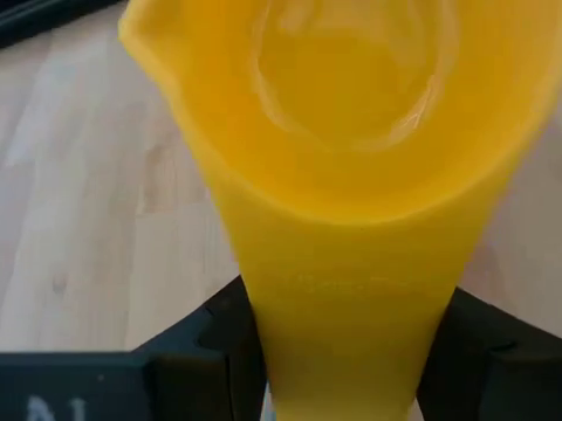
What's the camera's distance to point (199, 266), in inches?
8.3

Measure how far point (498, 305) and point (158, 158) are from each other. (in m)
0.213

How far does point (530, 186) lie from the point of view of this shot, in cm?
16.9

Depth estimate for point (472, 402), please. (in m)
0.063

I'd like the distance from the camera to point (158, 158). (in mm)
256

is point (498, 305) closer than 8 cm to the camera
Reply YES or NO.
NO

